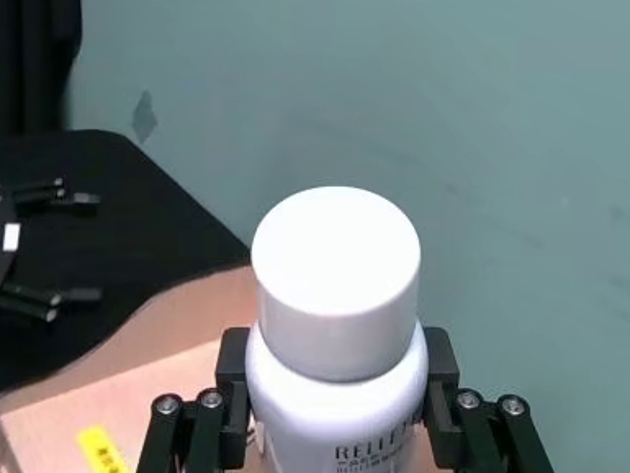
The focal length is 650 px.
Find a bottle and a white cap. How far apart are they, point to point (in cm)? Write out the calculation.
Bottle: pixel (336, 365), depth ≈ 12.7 cm
White cap: pixel (336, 303), depth ≈ 12.0 cm
Difference across the image ≈ 1.4 cm
Depth difference = 12.7 − 12.0 = 0.7 cm
Distance = √(difference across the image² + depth difference²) = √(1.4² + 0.7²) = 1.6 cm
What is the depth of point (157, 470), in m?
0.122
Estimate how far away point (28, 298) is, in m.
0.383
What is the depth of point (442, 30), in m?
0.469
